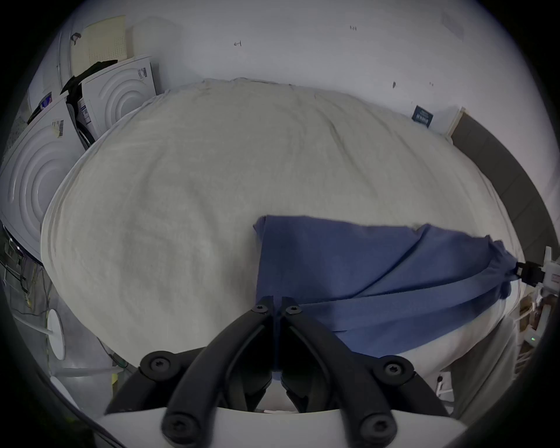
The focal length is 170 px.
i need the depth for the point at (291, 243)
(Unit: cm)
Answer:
16.9 centimetres
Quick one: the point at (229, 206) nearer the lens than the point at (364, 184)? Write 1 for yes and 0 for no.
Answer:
1
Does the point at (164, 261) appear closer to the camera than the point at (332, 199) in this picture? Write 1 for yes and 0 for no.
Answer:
1
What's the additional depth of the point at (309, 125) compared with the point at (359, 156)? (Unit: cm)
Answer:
4.8 centimetres
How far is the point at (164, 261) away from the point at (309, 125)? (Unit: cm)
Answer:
36.9 centimetres
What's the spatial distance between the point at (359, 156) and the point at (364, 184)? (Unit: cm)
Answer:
8.5 centimetres
